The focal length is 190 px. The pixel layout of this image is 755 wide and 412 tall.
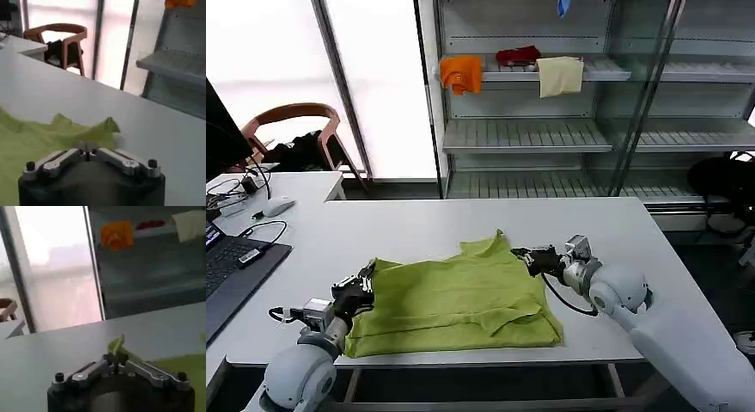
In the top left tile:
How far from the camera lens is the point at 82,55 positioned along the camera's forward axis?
2.047 metres

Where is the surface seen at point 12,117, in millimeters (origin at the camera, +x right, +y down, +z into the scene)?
(-191, 31, 371)

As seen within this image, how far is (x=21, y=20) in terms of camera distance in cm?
239.2

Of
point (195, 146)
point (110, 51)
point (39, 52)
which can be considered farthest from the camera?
point (110, 51)

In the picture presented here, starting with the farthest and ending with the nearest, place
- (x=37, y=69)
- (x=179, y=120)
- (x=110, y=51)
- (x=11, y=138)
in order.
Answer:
1. (x=110, y=51)
2. (x=37, y=69)
3. (x=179, y=120)
4. (x=11, y=138)

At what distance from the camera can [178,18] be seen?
1214 mm

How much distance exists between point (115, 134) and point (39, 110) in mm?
187

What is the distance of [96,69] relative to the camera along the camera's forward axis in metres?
2.004

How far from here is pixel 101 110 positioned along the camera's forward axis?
1.499ft

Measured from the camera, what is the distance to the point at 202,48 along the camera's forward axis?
3.965 feet

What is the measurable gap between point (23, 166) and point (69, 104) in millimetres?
215

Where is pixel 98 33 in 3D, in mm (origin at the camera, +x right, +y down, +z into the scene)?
(-51, -677, 1835)

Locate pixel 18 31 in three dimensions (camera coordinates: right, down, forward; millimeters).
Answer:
(-1173, -1003, 2470)

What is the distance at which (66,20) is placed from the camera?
6.677ft

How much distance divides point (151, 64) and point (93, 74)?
3.498 feet

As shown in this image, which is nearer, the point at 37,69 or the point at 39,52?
the point at 37,69

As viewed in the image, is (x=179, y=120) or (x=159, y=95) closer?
(x=179, y=120)

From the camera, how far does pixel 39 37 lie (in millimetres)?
1837

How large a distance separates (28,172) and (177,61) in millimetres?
1112

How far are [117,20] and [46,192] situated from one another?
1.764 metres

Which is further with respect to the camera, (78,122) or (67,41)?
(67,41)

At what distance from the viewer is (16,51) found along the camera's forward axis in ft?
2.724

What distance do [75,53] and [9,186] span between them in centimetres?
161.0
